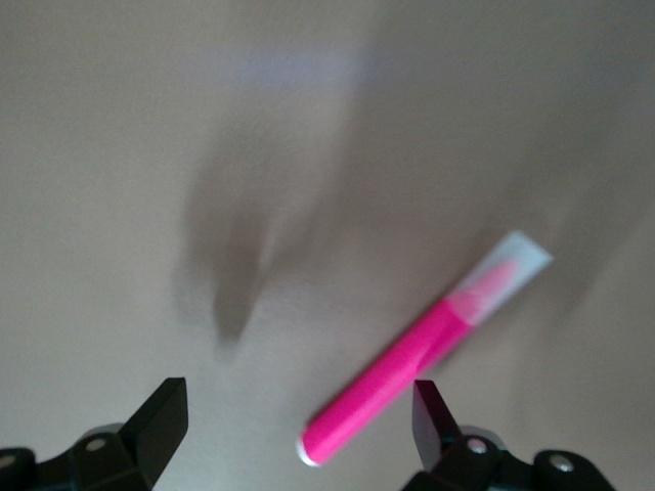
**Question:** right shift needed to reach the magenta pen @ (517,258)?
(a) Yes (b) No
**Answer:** (a)

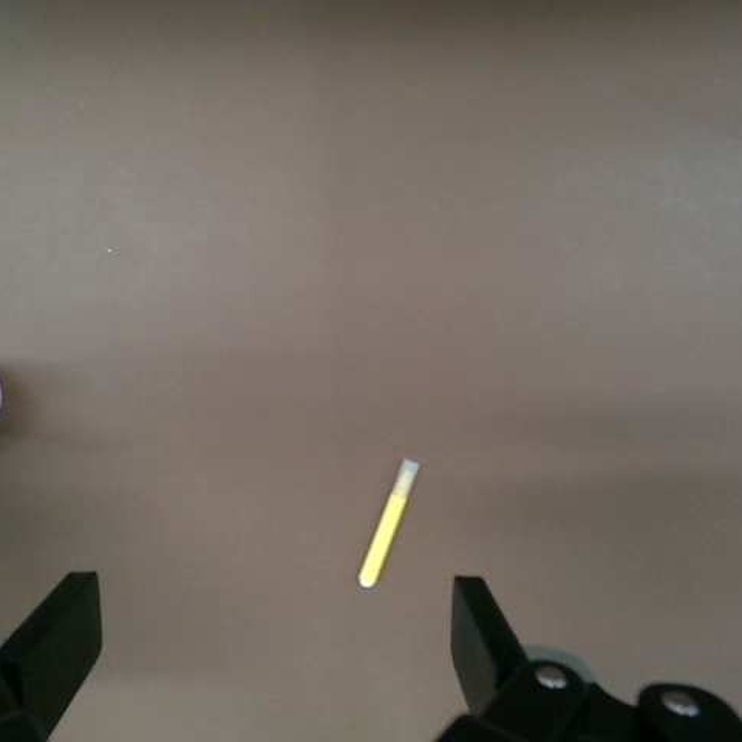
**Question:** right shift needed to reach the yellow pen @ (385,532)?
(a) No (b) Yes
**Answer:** (b)

